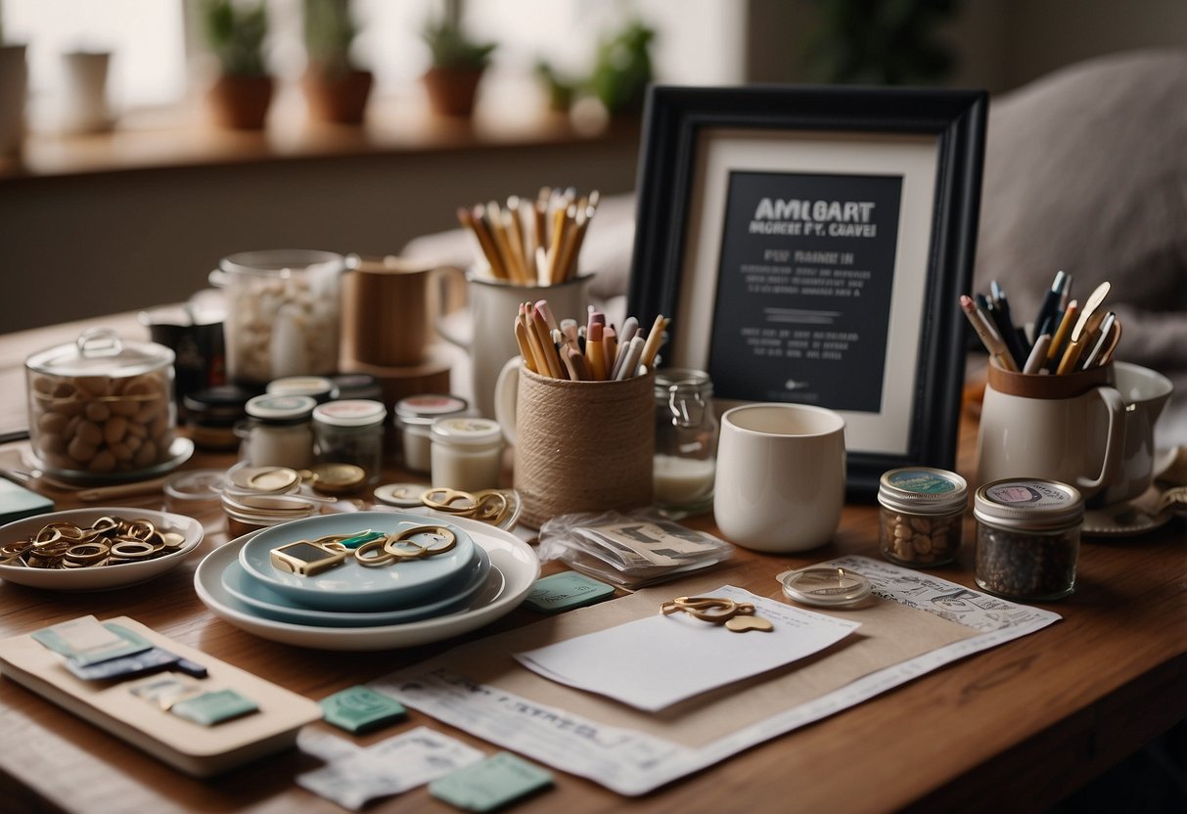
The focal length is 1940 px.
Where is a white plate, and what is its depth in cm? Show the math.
Pixel: (384, 635)
Opposite edges: (215, 613), (530, 587)
Size in the image = √((530 − 215)² + (613 − 587)²) = 316 px
Physical size ≈ 18.4 cm
Depth = focal length × physical size ÷ size in the image = 1940 × 18.4 ÷ 316 = 113.0 cm
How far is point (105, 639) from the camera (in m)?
1.106
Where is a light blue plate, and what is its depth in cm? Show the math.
Pixel: (352, 619)
Opposite edges: (229, 594), (485, 581)
Size in the image = √((485 − 229)² + (594 − 581)²) = 256 px
Physical size ≈ 15.0 cm
Depth = focal length × physical size ÷ size in the image = 1940 × 15.0 ÷ 256 = 113.7 cm
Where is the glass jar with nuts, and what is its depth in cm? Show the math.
Pixel: (101, 407)
Opposite edges: (28, 411), (173, 402)
Size in the image = √((173 − 28)² + (411 − 402)²) = 145 px
Physical size ≈ 10.3 cm
Depth = focal length × physical size ÷ size in the image = 1940 × 10.3 ÷ 145 = 137.8 cm
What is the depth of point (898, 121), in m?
1.398
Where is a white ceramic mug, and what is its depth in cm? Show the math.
Pixel: (502, 325)
Opposite edges: (470, 355), (591, 274)
Size in the image = √((591 − 470)² + (355 − 274)²) = 146 px
Physical size ≈ 10.9 cm
Depth = focal length × physical size ÷ size in the image = 1940 × 10.9 ÷ 146 = 144.8 cm
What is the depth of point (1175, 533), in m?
1.306
